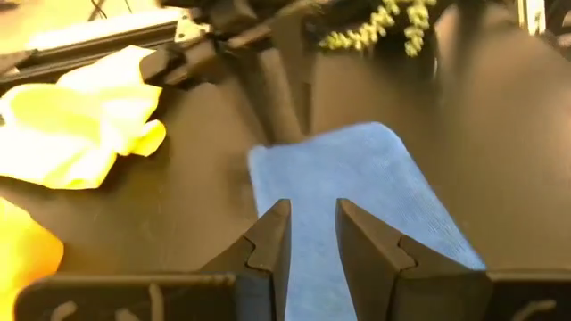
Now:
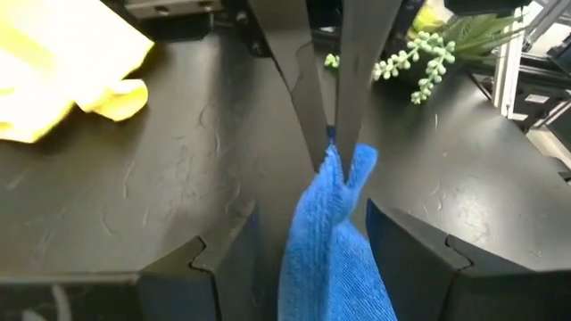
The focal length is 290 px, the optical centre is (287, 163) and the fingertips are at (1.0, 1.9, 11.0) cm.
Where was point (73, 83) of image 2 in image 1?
[112, 139]
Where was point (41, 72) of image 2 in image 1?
[91, 137]
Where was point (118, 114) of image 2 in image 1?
[147, 150]
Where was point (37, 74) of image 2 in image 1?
[90, 139]
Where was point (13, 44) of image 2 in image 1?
[70, 124]
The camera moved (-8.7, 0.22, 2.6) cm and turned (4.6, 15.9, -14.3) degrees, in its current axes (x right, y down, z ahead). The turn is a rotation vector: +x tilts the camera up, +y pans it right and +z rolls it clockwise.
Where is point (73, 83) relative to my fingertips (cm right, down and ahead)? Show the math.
Match in image 1: (112, 139)
Lens distortion: small
With the camera's turn undone = (112, 139) rotated by (-4.6, -15.9, 14.3) degrees = (-8, 95)
Parallax in x = -8 - 73 = -81 px
Pixels from centre = -8 - 287 = -295 px
Depth = (focal length * move right - pixels from centre * move ahead) / parallax = (290 * (-8.7) - (-295) * 2.6) / (-81) = (-2523 - (-767)) / (-81) = -1756 / (-81) = 21.7 cm
Right of the camera ≈ -16.3 cm
Down from the camera ≈ -6.1 cm
Offset = (right, down, depth) - fingertips = (-16.3, -6.1, 21.7) - (1.0, 1.9, 11.0) = (-17.3, -8.0, 10.7) cm
Between the fingers? no
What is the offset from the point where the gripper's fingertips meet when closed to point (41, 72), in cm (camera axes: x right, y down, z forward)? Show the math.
Match in image 1: (91, 137)
Lens distortion: small
With the camera's turn undone = (91, 137) rotated by (-4.6, -15.9, 14.3) degrees = (-38, 85)
Parallax in x = -38 - 41 = -79 px
Pixels from centre = -38 - 287 = -325 px
Depth = (focal length * move right - pixels from centre * move ahead) / parallax = (290 * (-8.7) - (-325) * 2.6) / (-79) = (-2523 - (-845)) / (-79) = -1678 / (-79) = 21.2 cm
Right of the camera ≈ -18.3 cm
Down from the camera ≈ -6.8 cm
Offset = (right, down, depth) - fingertips = (-18.3, -6.8, 21.2) - (1.0, 1.9, 11.0) = (-19.3, -8.7, 10.2) cm
Between the fingers? no
